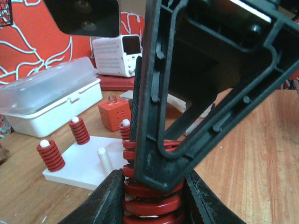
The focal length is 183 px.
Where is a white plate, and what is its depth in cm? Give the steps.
Pixel: (70, 175)
Opposite edges: (62, 183), (119, 139)
Apparent size = √((119 - 62)² + (183 - 139)²) = 72 px
Physical size ≈ 13.0 cm
Distance = focal length · physical size / apparent size = 183 · 13.0 / 72 = 33.0 cm
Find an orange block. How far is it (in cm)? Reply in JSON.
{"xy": [114, 114], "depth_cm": 42.9}
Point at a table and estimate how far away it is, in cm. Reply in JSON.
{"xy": [261, 154], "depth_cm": 31.0}
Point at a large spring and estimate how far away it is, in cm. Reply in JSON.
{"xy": [150, 200], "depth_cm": 7.5}
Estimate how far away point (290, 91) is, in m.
0.491
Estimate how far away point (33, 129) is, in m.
0.455
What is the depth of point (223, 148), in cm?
33.7
